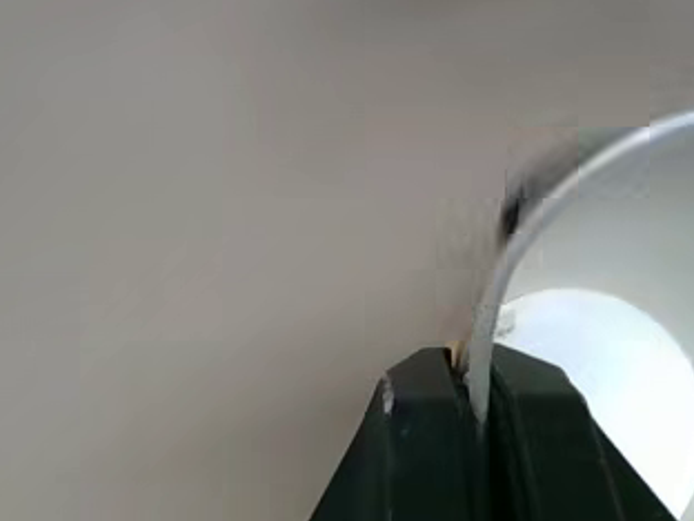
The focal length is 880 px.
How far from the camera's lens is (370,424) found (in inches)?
2.91

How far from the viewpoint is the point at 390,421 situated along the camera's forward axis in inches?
2.84

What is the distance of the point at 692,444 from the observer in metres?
0.143

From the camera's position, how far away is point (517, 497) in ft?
0.215

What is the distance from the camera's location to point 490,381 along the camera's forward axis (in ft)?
0.258

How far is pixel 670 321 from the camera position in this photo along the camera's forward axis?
0.456ft

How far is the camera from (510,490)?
0.066 meters
